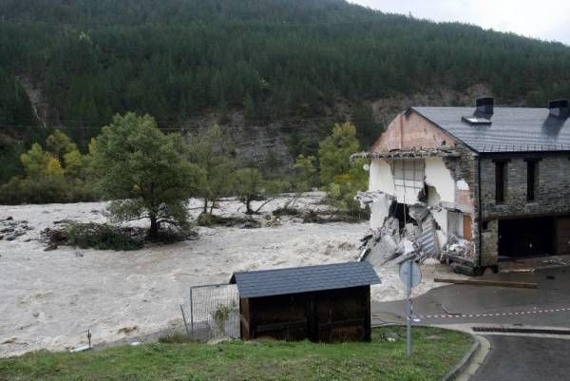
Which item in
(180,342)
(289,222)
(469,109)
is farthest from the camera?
(289,222)

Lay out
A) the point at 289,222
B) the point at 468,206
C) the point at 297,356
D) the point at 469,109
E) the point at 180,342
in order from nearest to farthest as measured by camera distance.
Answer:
1. the point at 297,356
2. the point at 180,342
3. the point at 468,206
4. the point at 469,109
5. the point at 289,222

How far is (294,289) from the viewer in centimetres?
1148

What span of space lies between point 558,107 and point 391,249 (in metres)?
12.3

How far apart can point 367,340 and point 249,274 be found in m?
3.43

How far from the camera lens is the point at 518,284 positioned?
59.4ft

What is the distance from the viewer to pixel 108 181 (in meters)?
34.6

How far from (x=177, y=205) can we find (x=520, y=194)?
23091 millimetres

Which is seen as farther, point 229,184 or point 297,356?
point 229,184

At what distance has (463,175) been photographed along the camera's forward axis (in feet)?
68.3

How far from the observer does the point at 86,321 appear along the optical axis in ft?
58.2

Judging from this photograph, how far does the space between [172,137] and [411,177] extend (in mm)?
20134

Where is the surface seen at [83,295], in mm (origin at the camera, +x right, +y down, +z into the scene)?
(-9032, 4718, 21344)

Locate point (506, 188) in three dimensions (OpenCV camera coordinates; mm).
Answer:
(9714, -83, 20891)

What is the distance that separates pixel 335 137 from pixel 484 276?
47.2 meters

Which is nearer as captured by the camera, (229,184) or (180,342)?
(180,342)

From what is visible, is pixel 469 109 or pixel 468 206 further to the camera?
pixel 469 109

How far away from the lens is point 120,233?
114 feet

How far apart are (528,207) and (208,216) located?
28243 millimetres

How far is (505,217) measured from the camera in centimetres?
2105

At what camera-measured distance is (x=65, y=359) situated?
907cm

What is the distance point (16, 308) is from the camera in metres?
19.6

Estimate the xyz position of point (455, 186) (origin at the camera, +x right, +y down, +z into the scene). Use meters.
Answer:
(7.57, -0.17, 21.17)
